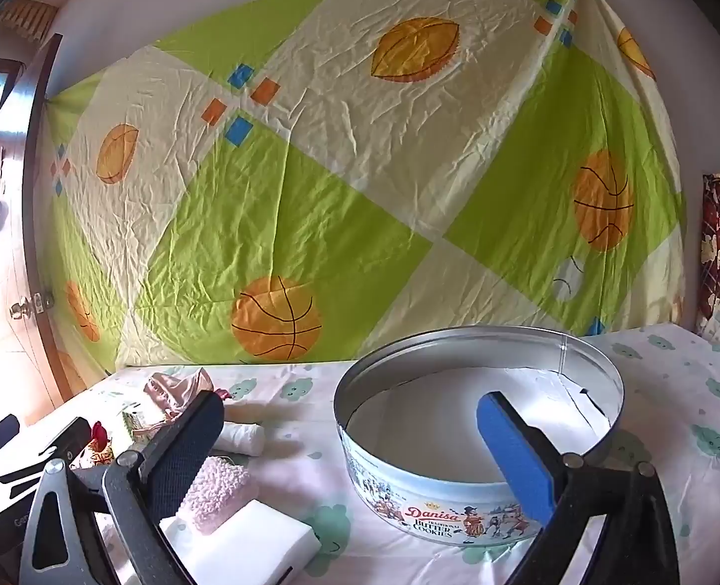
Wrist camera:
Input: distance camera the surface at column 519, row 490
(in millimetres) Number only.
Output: 68
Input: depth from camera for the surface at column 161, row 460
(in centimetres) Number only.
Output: 6
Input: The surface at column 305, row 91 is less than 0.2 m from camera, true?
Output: no
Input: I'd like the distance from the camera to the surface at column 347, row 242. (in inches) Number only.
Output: 16
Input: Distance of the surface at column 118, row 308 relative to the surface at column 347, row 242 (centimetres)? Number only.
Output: 50
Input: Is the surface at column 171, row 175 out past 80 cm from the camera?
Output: no
